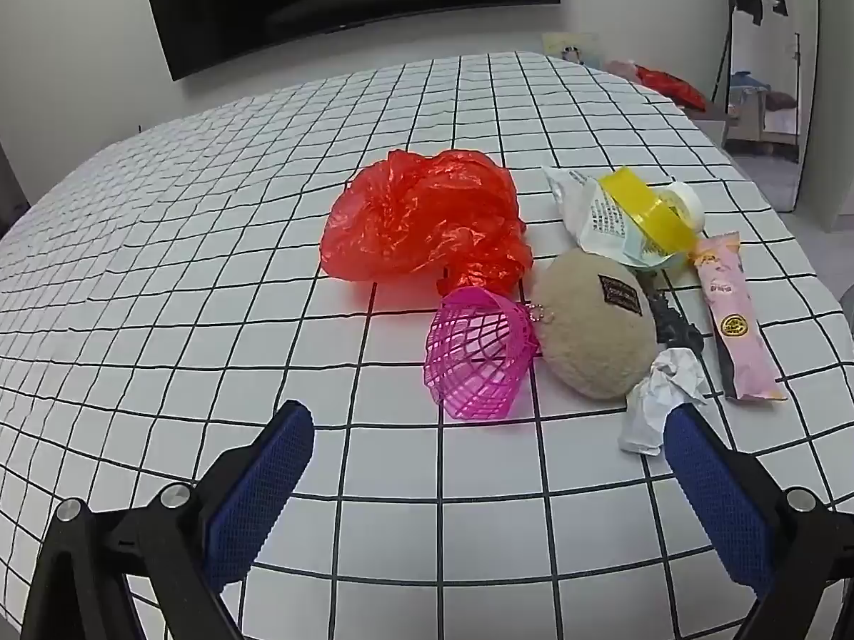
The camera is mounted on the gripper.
Advising a photographer using on-camera flash on two matching objects: which risks being underexposed, the black grid or the long pink snack wrapper? the black grid
To put a marker next to the white printed packet at (604, 223) on the side farthest from the long pink snack wrapper, should it go on the right or left of the white printed packet at (604, 223) in the photo? left
Suppose the white printed packet at (604, 223) gets bumped leftward in the photo. Does that move it toward the centre? yes
If a detector's box slid from the black grid onto the long pink snack wrapper by mistake, did it slide left or right? right
